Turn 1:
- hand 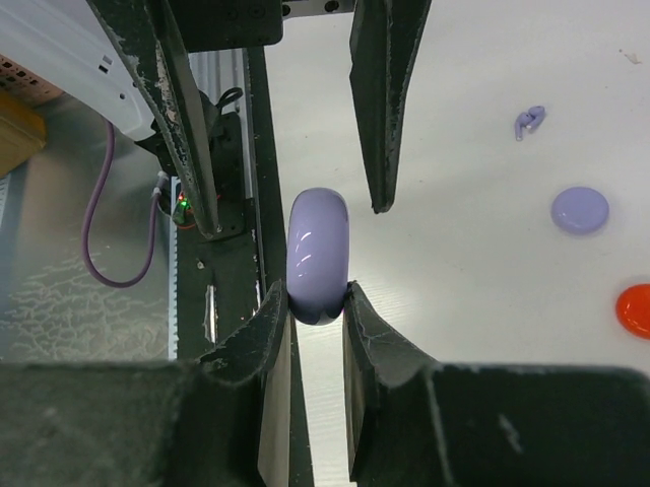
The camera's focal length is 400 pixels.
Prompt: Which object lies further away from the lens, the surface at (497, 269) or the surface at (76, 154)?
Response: I'd go with the surface at (76, 154).

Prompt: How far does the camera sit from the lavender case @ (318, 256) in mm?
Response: Depth: 120 mm.

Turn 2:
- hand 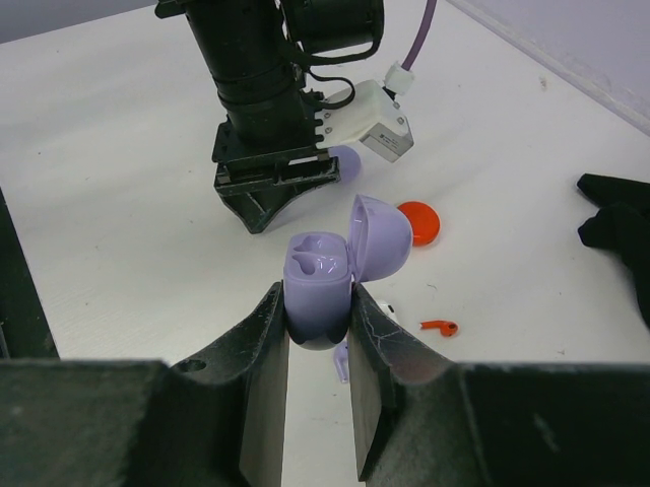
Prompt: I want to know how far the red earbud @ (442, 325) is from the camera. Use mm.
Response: It's about 349 mm away.

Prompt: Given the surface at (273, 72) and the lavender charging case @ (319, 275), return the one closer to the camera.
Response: Looks like the lavender charging case @ (319, 275).

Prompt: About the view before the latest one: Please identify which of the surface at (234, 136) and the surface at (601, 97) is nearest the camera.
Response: The surface at (601, 97).

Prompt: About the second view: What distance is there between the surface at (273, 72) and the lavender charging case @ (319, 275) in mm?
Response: 193 mm

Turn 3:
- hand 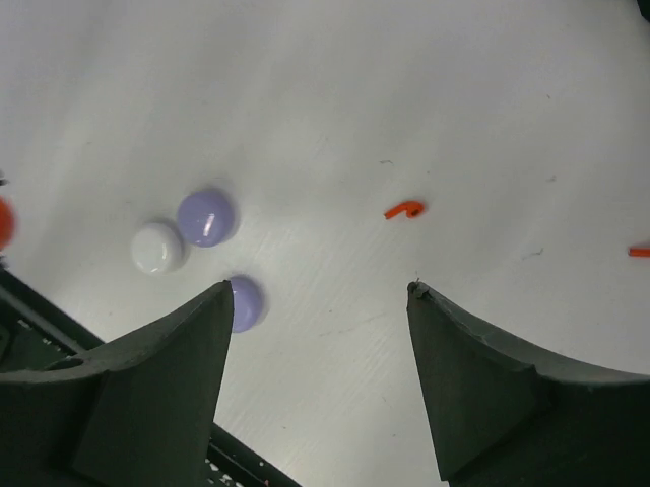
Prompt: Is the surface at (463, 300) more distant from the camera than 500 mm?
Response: no

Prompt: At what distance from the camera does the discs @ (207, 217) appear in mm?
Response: It's 341 mm away.

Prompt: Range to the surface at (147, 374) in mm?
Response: Somewhere near 76 mm.

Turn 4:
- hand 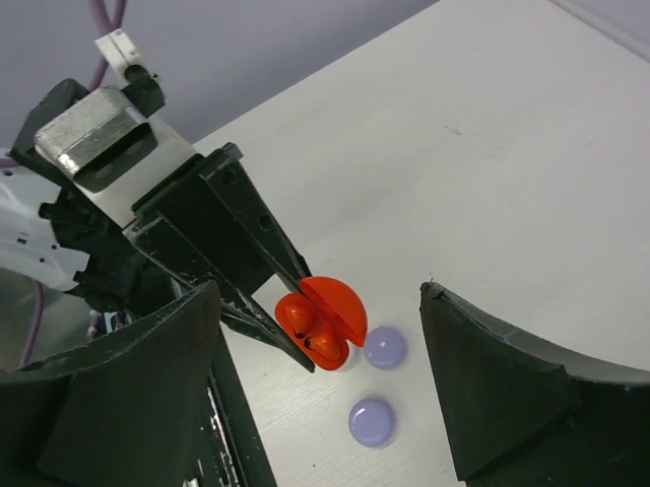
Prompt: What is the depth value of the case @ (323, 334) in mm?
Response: 207 mm.

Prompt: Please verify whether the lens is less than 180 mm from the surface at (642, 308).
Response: no

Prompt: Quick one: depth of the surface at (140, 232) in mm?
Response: 198 mm, roughly.

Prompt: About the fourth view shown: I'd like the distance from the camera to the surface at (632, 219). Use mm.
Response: 462 mm, roughly.

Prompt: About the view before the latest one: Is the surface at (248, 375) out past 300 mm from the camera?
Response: yes

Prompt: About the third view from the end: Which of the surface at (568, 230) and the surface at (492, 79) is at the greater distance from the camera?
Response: The farther one is the surface at (492, 79).

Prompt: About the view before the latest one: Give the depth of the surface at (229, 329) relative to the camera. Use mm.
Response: Somewhere near 142 mm.

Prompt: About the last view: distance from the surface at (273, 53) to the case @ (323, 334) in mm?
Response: approx 647 mm

